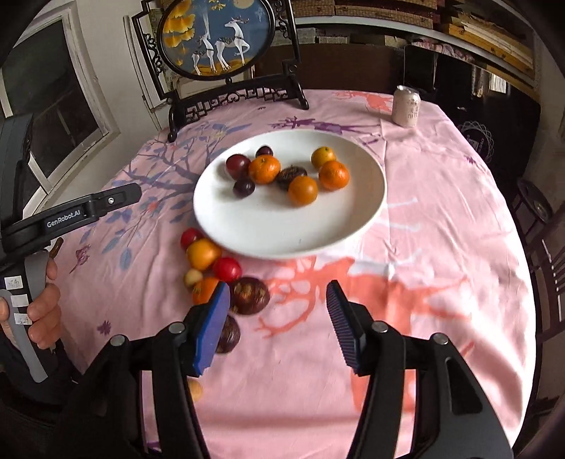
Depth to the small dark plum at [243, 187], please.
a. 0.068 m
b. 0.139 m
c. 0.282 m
c.
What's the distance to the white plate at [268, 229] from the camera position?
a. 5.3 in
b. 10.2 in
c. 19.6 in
b.
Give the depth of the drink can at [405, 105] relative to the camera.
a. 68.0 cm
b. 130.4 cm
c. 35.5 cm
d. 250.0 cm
c.
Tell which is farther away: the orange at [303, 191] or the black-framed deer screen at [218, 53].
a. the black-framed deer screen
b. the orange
a.
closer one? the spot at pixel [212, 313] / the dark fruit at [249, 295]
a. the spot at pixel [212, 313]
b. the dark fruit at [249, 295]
a.
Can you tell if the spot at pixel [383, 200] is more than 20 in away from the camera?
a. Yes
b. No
b.
